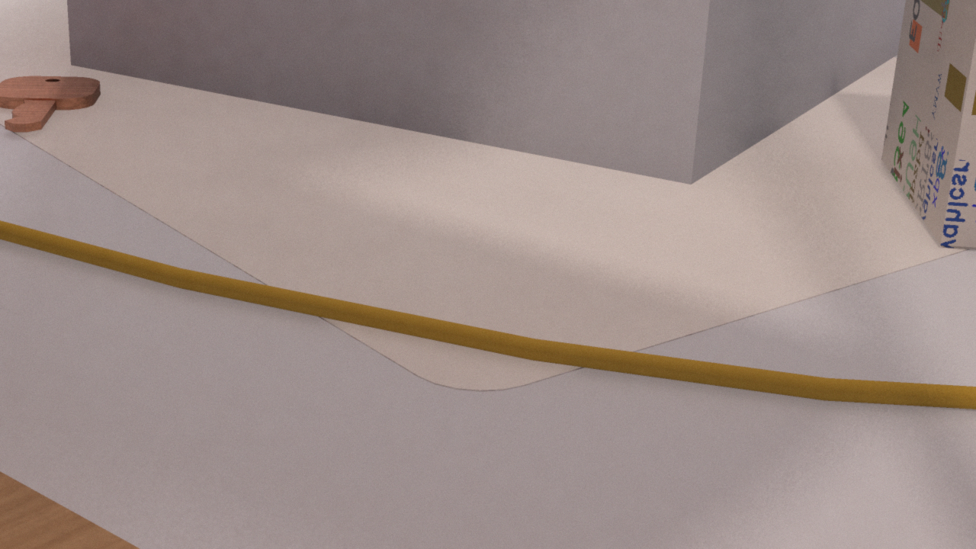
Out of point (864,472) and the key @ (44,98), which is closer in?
Point (864,472).
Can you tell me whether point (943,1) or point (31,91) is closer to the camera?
Point (943,1).
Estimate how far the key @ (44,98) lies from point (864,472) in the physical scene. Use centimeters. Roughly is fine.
25 cm.
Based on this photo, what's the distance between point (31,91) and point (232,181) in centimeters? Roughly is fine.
9 cm.
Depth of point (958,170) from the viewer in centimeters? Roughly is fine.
28 cm.
